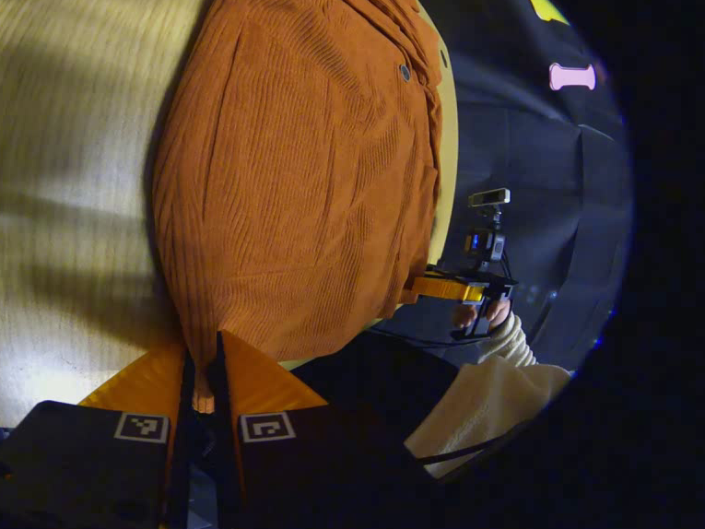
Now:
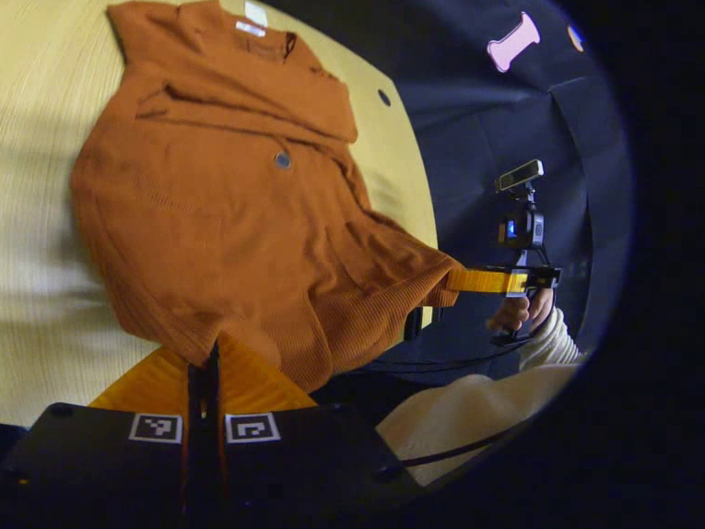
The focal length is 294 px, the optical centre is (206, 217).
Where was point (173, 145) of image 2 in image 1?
[330, 12]
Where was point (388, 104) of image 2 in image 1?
[445, 66]
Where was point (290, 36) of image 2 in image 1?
out of view
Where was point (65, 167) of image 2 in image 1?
out of view
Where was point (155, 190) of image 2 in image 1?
[318, 48]
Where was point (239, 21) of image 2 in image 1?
out of view
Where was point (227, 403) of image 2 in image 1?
on the gripper
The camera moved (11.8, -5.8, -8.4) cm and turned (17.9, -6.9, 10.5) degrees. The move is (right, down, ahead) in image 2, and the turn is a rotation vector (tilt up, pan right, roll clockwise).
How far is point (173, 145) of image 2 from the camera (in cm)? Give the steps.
Match in image 1: (330, 12)
Lens distortion: too large to triangulate
Depth ≈ 28.0 cm
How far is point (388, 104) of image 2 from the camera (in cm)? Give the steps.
Match in image 1: (445, 66)
Lens distortion: too large to triangulate
Depth ≈ 59.4 cm
